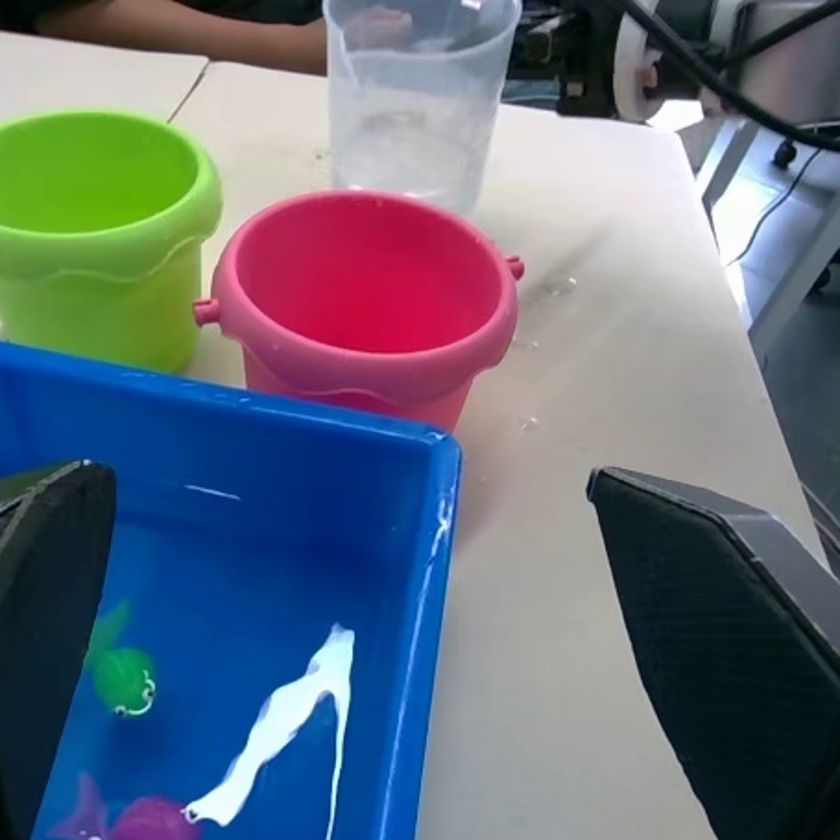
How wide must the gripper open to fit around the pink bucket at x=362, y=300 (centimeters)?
10.4 centimeters.
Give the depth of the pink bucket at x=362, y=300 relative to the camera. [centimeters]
31.5 centimeters.
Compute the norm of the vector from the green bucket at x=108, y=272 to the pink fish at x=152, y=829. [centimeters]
18.6 centimeters.
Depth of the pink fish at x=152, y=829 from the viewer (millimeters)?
188 millimeters.
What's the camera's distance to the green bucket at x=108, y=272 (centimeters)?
26.9 centimeters.
